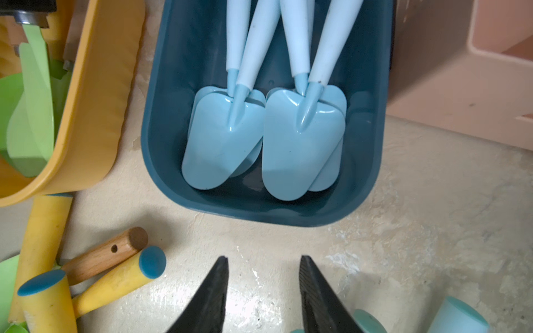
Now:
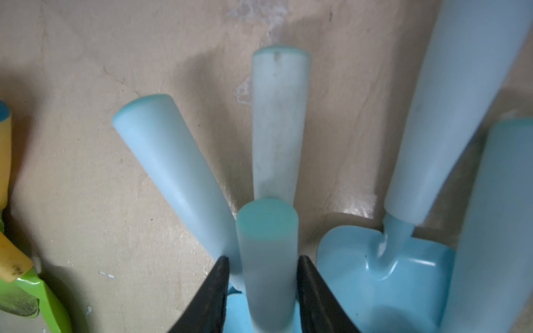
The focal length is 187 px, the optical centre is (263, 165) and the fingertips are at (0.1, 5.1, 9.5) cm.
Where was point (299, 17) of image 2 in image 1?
[364, 274]
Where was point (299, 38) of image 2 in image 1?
[362, 285]
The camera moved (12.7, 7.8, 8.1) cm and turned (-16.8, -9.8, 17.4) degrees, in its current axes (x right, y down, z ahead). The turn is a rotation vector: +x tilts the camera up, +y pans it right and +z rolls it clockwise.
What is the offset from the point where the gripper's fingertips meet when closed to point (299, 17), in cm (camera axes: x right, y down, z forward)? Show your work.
In image 1: (364, 274)
Lens distortion: small, but non-square pixels can throw off triangulation
Depth ~ 9.4 cm
Right of the camera ~ 1.8 cm
Down from the camera ~ -6.9 cm
From the fingertips = (right, down, depth) - fingertips = (1.8, -6.9, 9.4) - (0.1, 5.1, 9.5) = (1.7, -12.0, -0.1) cm
Between the fingers? no
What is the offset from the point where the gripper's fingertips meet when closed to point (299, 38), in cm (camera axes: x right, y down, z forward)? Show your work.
In image 1: (362, 285)
Lens distortion: small, but non-square pixels can throw off triangulation
Depth ~ 9.6 cm
Right of the camera ~ 1.8 cm
Down from the camera ~ -6.0 cm
From the fingertips = (right, down, depth) - fingertips = (1.8, -6.0, 9.6) - (0.1, 5.1, 9.5) = (1.7, -11.1, 0.1) cm
Between the fingers? no
